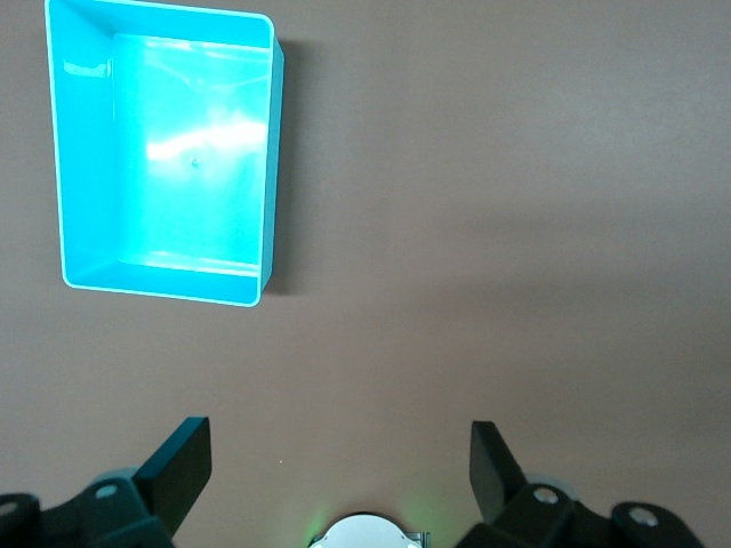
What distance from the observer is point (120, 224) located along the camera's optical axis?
0.62m

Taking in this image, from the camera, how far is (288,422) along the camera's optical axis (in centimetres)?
68.3

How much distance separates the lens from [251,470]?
27.72 inches

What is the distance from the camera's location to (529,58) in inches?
22.09

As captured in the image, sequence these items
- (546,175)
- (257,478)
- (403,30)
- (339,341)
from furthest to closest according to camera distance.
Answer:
(257,478), (339,341), (546,175), (403,30)

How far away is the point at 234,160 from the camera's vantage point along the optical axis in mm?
596

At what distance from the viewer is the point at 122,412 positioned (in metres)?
0.69

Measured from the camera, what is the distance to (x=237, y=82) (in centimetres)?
57.5

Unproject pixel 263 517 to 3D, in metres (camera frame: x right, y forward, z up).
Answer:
(-0.174, 0.724, -0.394)

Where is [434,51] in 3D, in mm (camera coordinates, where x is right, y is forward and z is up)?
(84, 561, 290)

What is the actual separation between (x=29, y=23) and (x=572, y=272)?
2.588 ft

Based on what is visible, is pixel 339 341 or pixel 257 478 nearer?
pixel 339 341

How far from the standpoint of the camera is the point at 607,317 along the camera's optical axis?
63.7 centimetres

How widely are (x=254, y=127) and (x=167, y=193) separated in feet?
0.50

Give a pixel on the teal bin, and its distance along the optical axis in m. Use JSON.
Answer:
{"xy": [271, 159], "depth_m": 0.554}

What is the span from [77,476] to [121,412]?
146 mm

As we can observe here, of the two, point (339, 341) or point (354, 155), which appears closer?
point (354, 155)

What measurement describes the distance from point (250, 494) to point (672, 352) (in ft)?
2.25
